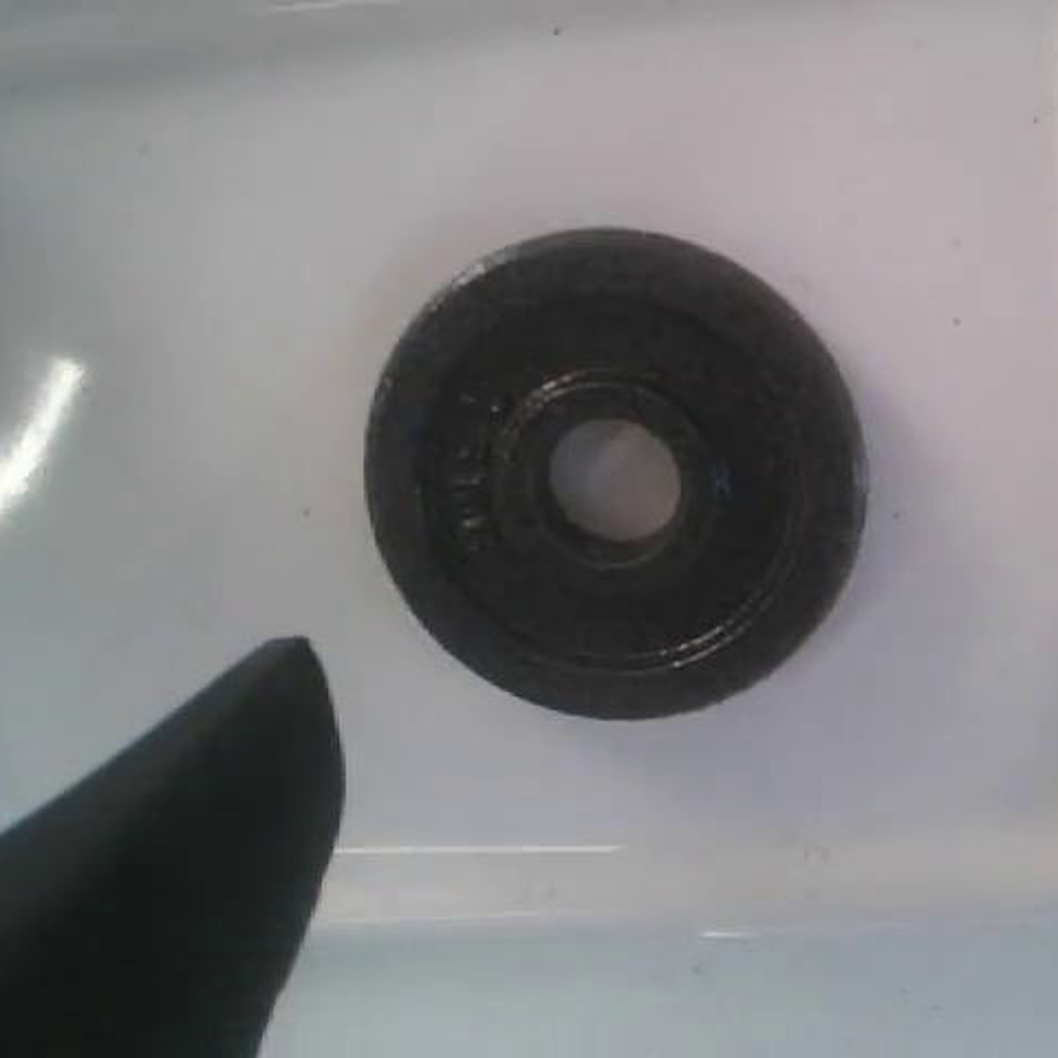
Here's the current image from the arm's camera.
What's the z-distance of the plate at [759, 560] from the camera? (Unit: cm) 19.9 centimeters
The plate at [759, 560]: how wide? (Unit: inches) 3.7 inches
